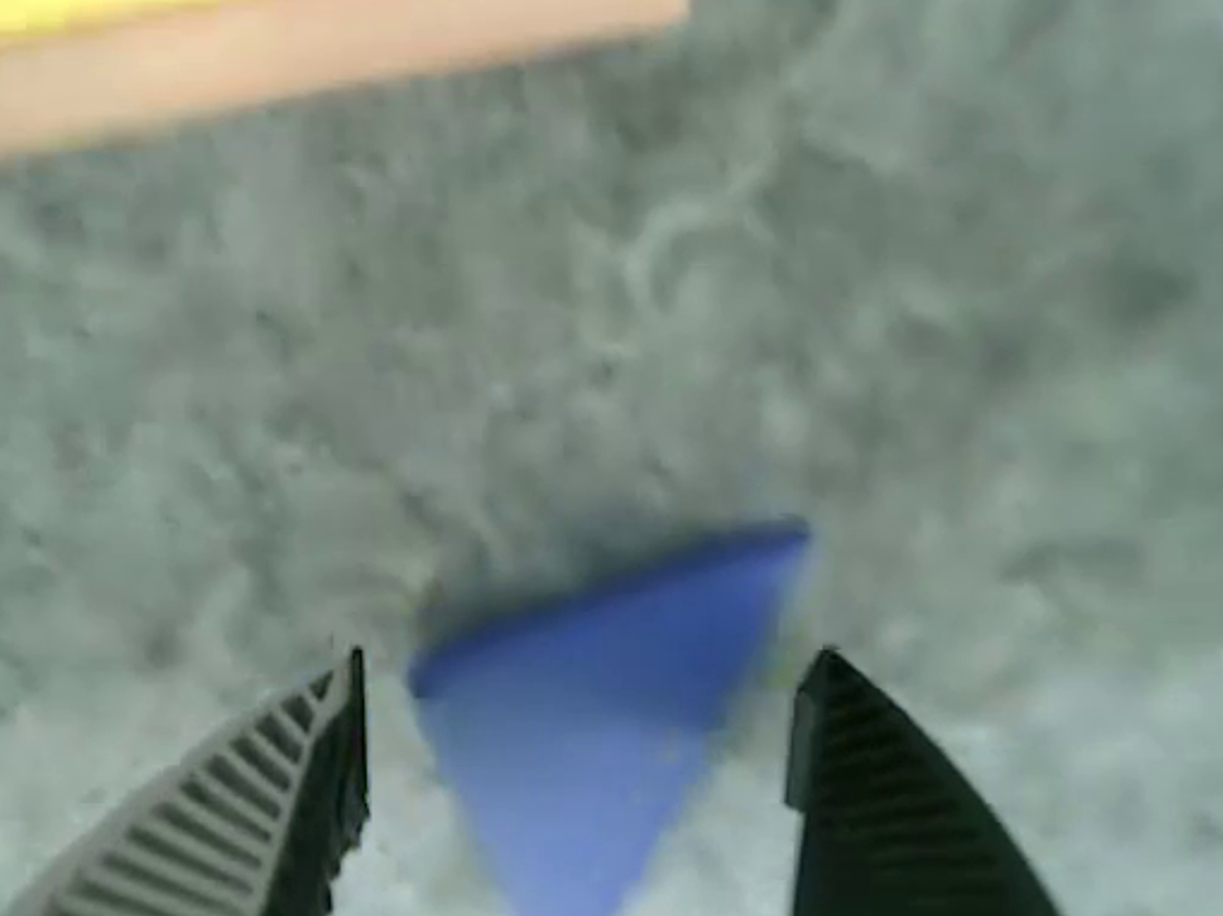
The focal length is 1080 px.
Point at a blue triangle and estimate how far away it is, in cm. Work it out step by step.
Position in the image: (574, 713)
Edges: (467, 638), (702, 771)
Apparent span = sqrt((702 - 467)^2 + (771 - 638)^2) = 270 px
Actual span: about 3.8 cm
Distance = focal length * actual span / apparent span = 1080 * 3.8 / 270 = 15.2 cm
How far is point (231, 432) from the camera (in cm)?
13.2
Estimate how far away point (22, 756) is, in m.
0.159
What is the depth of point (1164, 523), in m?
0.129
